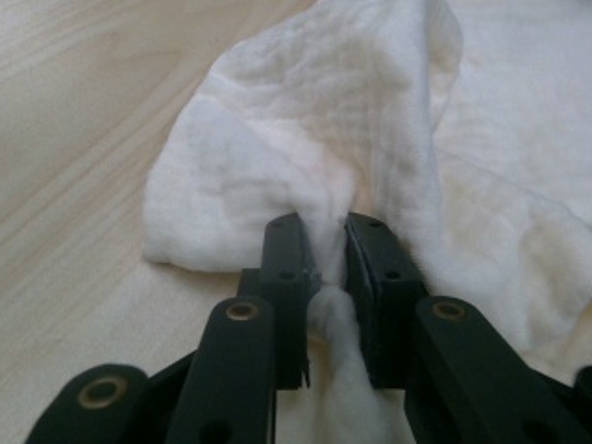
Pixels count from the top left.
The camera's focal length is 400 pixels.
The camera sees the point at <24, 111> at a depth of 5 inches.
The camera sees the point at <93, 280> at a depth of 4 inches.
Comparing the point at <531, 45> with the point at <420, 80>, the object at greater depth is the point at <531, 45>.
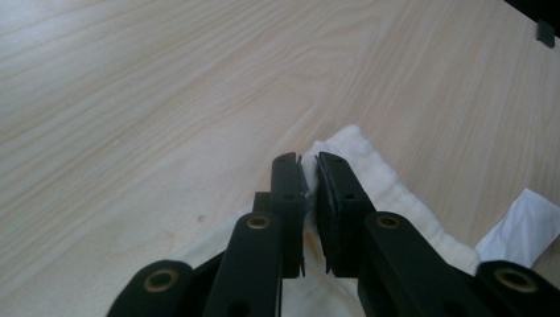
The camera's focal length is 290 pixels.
The camera sees the point at <205, 160> at a depth of 6 inches.
The camera sees the point at <284, 118> at a depth of 7 inches.
Comparing the point at <230, 102> with the point at <86, 208>, the object at greater depth is the point at <230, 102>.
